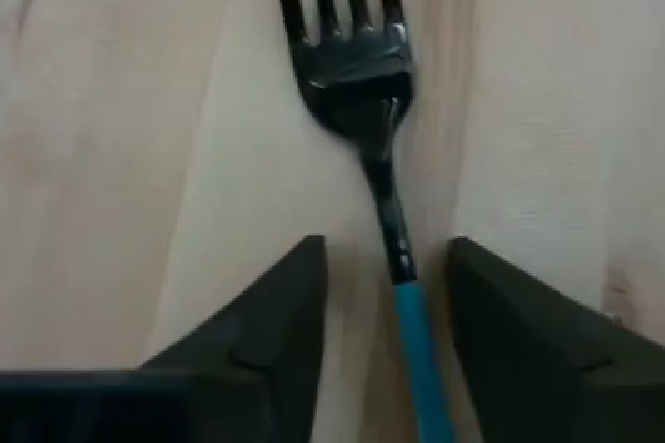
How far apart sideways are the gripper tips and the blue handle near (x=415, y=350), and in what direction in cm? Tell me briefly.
Taken left-right from the claw, the blue handle near (x=415, y=350) is located 0.2 centimeters right.
